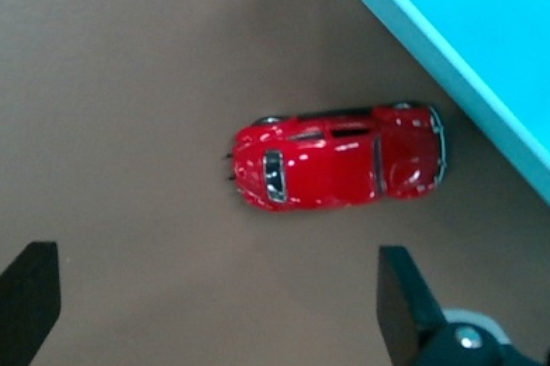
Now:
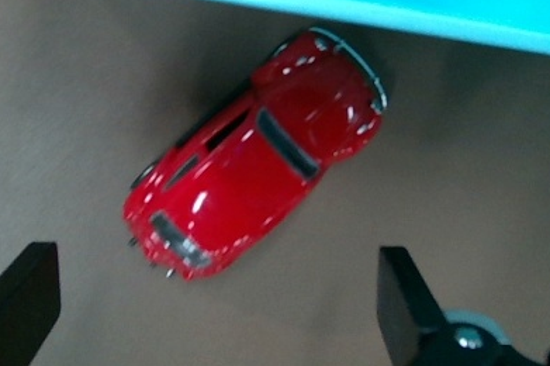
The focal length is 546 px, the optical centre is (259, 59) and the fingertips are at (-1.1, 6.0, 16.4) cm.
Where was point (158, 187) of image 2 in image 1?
[279, 135]
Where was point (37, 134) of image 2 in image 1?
[224, 47]
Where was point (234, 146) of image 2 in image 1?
[348, 144]
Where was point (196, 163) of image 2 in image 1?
[319, 138]
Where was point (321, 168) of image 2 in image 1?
[383, 194]
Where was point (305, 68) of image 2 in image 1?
[411, 128]
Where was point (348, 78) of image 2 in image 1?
[432, 152]
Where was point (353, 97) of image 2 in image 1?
[427, 166]
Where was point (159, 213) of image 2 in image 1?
[277, 151]
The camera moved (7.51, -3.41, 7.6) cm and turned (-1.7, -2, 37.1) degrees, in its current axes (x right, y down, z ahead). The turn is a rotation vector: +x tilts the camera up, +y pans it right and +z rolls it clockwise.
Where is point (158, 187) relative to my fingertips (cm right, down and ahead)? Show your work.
Same point in image 1: (279, 135)
Lens distortion: small
Corrected for the turn = (279, 135) rotated by (1.7, 2, -37.1) degrees = (334, 86)
Shift in x = 334 - 158 = 176 px
Pixels from centre = 334 - 259 = 75 px
Depth = (focal length · move right - pixels from centre · move ahead) / shift = (546 · 7.51 - 75 · 7.6) / 176 = (4100.46 - 570) / 176 = 3530.46 / 176 = 20.1 cm
Right of the camera = (x - centre x) · depth / focal length = (158 - 259) · 20.1 / 546 = -3.7 cm
Down from the camera = (y - centre y) · depth / focal length = (187 - 59) · 20.1 / 546 = 4.7 cm
From the fingertips = (right, down, depth) - fingertips = (-3.7, 4.7, 20.1) - (-1.1, 6.0, 16.4) = (-2.6, -1.3, 3.7) cm
Between the fingers? no
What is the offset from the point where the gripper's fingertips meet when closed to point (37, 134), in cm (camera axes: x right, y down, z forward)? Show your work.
Same point in image 1: (224, 47)
Lens distortion: small
Corrected for the turn = (224, 47) rotated by (1.7, 2, -37.1) degrees = (237, 49)
Shift in x = 237 - 37 = 200 px
Pixels from centre = 237 - 259 = -22 px
Depth = (focal length · move right - pixels from centre · move ahead) / shift = (546 · 7.51 - (-22) · 7.6) / 200 = (4100.46 - (-167.2)) / 200 = 4267.66 / 200 = 21.3 cm
Right of the camera = (x - centre x) · depth / focal length = (37 - 259) · 21.3 / 546 = -8.7 cm
Down from the camera = (y - centre y) · depth / focal length = (134 - 59) · 21.3 / 546 = 2.9 cm
From the fingertips = (right, down, depth) - fingertips = (-8.7, 2.9, 21.3) - (-1.1, 6.0, 16.4) = (-7.6, -3.1, 4.9) cm
Between the fingers? no
